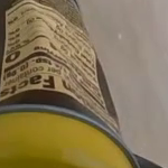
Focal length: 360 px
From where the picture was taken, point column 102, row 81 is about 10.8 centimetres away.
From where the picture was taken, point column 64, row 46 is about 10.8 centimetres away.
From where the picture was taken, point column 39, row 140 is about 7.0 centimetres away.
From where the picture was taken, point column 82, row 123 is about 7.7 centimetres away.
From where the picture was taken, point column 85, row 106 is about 8.3 centimetres away.
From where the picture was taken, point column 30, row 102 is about 7.7 centimetres away.
